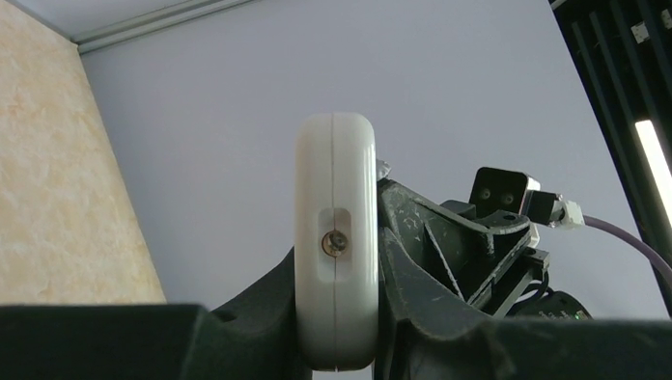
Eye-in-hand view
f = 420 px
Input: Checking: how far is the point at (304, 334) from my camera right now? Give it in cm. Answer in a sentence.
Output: The z-distance from the camera to the point at (304, 334) is 8.7 centimeters.
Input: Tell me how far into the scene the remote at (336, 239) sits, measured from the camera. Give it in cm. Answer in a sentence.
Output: From the lens, the remote at (336, 239) is about 8.6 centimeters away.
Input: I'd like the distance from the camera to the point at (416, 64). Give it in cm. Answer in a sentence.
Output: Measured from the camera, the point at (416, 64) is 84.9 centimeters away.
